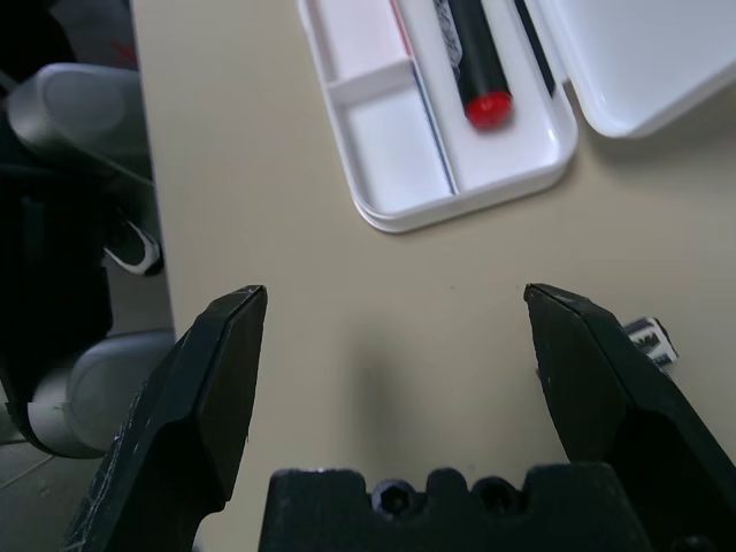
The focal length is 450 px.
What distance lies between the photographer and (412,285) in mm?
177

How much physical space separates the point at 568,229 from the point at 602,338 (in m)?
0.093

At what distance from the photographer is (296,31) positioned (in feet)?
0.678

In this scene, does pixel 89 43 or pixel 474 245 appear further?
pixel 89 43

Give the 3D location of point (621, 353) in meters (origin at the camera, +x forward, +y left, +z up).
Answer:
(0.085, -0.049, -0.015)

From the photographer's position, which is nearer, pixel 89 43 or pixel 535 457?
pixel 535 457

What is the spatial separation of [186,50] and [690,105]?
0.208 metres

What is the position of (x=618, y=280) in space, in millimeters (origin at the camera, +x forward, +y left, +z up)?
(164, -94, -2)

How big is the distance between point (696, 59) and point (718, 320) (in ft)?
0.285

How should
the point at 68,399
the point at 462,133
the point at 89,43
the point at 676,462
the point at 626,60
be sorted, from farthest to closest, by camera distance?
1. the point at 89,43
2. the point at 68,399
3. the point at 462,133
4. the point at 626,60
5. the point at 676,462

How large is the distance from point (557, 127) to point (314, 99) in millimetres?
102

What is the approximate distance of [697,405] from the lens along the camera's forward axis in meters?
0.152

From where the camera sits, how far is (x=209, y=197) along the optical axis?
199 mm

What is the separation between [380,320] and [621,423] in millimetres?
107

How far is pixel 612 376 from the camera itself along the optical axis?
0.264 feet

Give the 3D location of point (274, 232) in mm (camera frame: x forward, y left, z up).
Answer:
(191, 37, 18)

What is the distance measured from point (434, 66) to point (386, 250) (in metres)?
0.079

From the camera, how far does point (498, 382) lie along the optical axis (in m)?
0.165

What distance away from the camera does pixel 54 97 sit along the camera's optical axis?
34.8 cm

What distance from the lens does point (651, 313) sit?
0.161 m

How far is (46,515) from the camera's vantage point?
3.120ft

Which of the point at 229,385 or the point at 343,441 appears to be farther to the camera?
the point at 343,441

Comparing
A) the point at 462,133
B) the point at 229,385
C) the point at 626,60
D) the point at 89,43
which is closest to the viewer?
the point at 229,385
